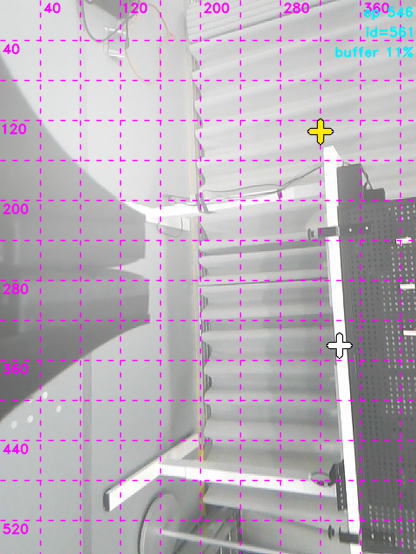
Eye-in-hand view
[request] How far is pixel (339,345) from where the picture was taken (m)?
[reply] 1.22
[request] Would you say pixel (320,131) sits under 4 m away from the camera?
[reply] Yes
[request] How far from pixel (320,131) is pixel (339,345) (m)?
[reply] 1.18
